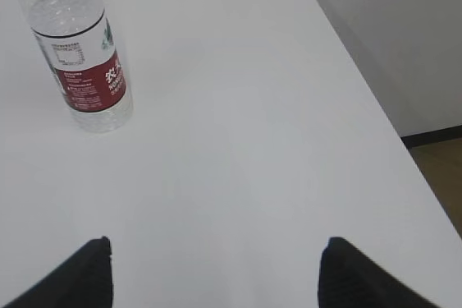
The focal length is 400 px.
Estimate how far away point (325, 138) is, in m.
0.421
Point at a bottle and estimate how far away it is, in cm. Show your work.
Pixel: (68, 21)
Edges: (47, 63), (113, 39)
Apparent size = sqrt((113 - 47)^2 + (63 - 39)^2) = 70 px
Physical size ≈ 6.0 cm
Depth = focal length * physical size / apparent size = 400 * 6.0 / 70 = 34.3 cm
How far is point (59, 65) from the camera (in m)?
0.348
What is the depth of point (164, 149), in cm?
41.3
